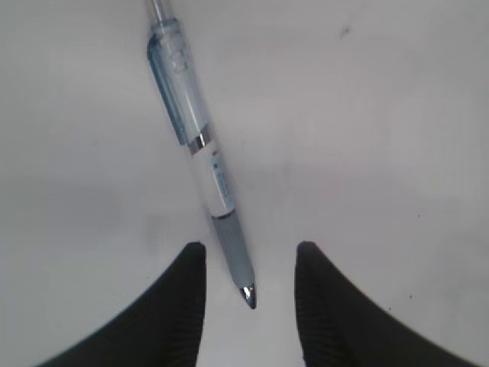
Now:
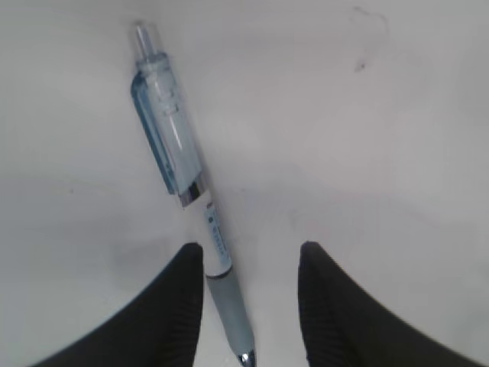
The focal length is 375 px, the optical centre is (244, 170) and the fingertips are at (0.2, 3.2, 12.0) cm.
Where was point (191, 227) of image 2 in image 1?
[199, 173]
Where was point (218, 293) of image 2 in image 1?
[222, 233]
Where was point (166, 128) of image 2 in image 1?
[177, 85]
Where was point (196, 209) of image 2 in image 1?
[203, 156]
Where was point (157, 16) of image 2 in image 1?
out of view
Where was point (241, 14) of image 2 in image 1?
out of view
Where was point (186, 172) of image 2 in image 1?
[194, 124]
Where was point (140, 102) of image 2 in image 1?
[155, 62]
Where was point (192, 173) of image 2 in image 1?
[199, 125]
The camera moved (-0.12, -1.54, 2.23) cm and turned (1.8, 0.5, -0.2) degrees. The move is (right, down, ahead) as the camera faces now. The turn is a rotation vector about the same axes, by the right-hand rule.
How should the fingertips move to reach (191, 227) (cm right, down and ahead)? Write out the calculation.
Match in image 1: (199, 173)
Lens distortion: small
Corrected for the turn = (199, 173) rotated by (-1.8, -0.5, 0.2) degrees = (196, 185)
Shift in y = 185 - 227 = -42 px
Pixels from centre = 185 - 170 = 15 px
Depth = (focal length * move down - pixels from centre * move ahead) / shift = (375 * (-1.54) - 15 * 2.23) / (-42) = (-577.5 - 33.45) / (-42) = -610.95 / (-42) = 14.5 cm
Right of the camera = (x - centre x) * depth / focal length = (191 - 244) * 14.5 / 375 = -2.0 cm
Down from the camera = (y - centre y) * depth / focal length = (227 - 170) * 14.5 / 375 = 2.2 cm
Offset = (right, down, depth) - fingertips = (-2.0, 2.2, 14.5) - (0.2, 3.2, 12.0) = (-2.2, -1.0, 2.5) cm
Is that point where the fingertips would close? no
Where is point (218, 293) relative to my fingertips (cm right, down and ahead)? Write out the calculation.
Match in image 1: (222, 233)
Lens distortion: small
Corrected for the turn = (222, 233) rotated by (-1.8, -0.5, 0.2) degrees = (218, 245)
Shift in y = 245 - 293 = -48 px
Pixels from centre = 245 - 170 = 75 px
Depth = (focal length * move down - pixels from centre * move ahead) / shift = (375 * (-1.54) - 75 * 2.23) / (-48) = (-577.5 - 167.25) / (-48) = -744.75 / (-48) = 15.5 cm
Right of the camera = (x - centre x) * depth / focal length = (218 - 244) * 15.5 / 375 = -1.1 cm
Down from the camera = (y - centre y) * depth / focal length = (293 - 170) * 15.5 / 375 = 5.1 cm
Offset = (right, down, depth) - fingertips = (-1.1, 5.1, 15.5) - (0.2, 3.2, 12.0) = (-1.3, 1.9, 3.5) cm
Is that point where the fingertips would close? no
